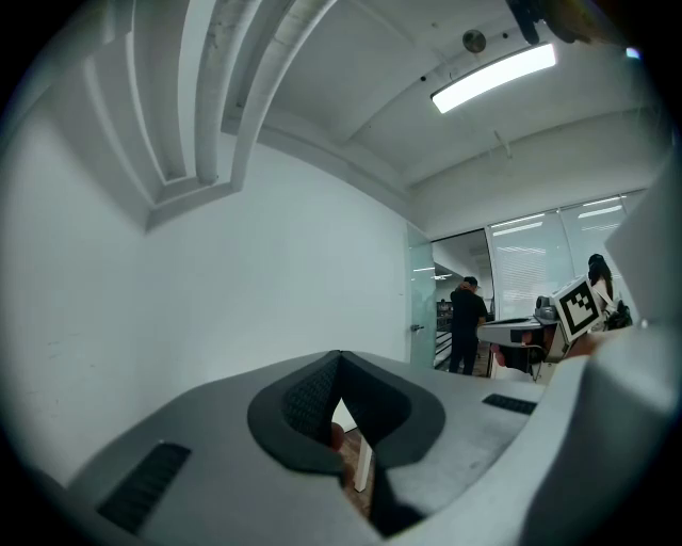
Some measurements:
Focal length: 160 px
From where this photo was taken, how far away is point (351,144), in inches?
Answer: 75.1 in
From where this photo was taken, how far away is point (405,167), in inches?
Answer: 96.7 in
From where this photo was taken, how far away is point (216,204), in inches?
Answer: 33.0 in
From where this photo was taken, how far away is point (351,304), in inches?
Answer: 55.8 in
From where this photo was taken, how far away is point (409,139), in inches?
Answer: 72.5 in
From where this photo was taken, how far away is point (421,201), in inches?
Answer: 107.1 in
